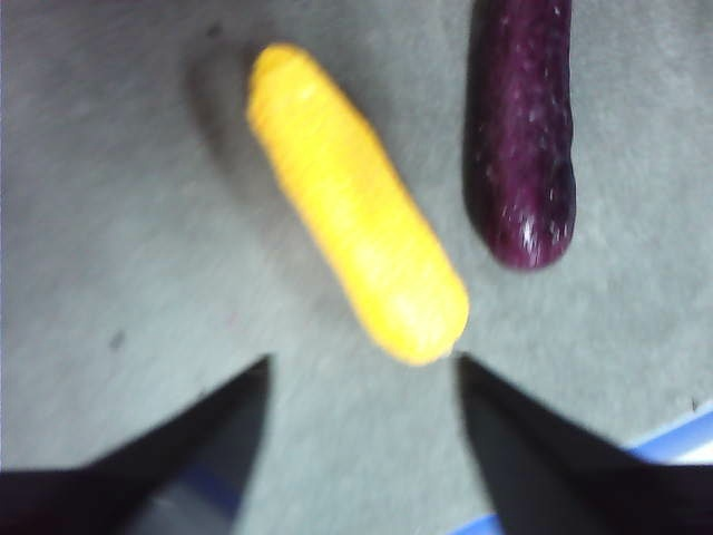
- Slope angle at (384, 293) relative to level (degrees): 23 degrees
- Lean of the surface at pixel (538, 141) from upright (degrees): 78 degrees
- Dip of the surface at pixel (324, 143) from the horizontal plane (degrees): 9 degrees
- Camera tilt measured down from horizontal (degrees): 70 degrees
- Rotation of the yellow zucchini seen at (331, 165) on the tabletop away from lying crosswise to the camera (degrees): 58 degrees
